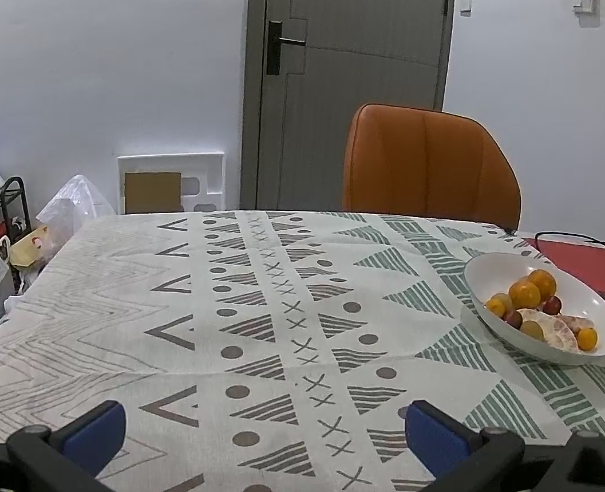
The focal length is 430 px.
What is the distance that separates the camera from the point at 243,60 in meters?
1.632

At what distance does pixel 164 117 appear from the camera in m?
1.669

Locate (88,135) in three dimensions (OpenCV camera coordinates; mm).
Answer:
(-899, -500, 1622)

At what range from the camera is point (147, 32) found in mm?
1505

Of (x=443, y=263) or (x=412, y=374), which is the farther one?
(x=443, y=263)

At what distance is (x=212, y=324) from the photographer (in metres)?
0.370

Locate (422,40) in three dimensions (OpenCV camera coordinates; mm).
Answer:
(543, -932, 1705)

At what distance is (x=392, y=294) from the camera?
1.481 feet

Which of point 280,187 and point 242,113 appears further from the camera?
point 280,187

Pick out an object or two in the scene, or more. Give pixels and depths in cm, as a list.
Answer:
- patterned cloth [214,322]: 37.4 cm

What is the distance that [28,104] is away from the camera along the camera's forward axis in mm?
1499

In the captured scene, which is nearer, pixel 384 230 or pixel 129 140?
pixel 384 230

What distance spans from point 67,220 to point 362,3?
4.958 feet

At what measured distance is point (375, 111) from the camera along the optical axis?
0.896 metres

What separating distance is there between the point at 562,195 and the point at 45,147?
1.993m

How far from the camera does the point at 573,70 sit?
1.031 meters

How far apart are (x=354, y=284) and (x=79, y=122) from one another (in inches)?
63.69

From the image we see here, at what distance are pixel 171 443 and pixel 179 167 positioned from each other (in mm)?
1615
